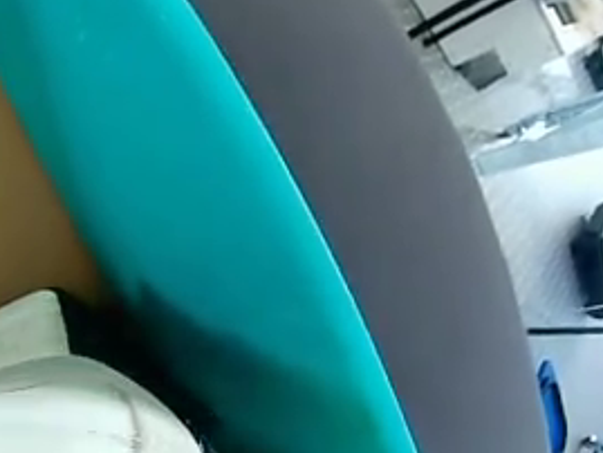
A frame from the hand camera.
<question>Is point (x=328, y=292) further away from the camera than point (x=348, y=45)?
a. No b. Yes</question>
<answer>a</answer>
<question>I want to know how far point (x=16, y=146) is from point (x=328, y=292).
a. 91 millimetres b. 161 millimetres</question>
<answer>b</answer>
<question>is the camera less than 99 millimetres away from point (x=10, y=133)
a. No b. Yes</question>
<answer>a</answer>
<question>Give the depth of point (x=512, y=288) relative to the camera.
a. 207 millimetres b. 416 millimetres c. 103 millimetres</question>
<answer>b</answer>
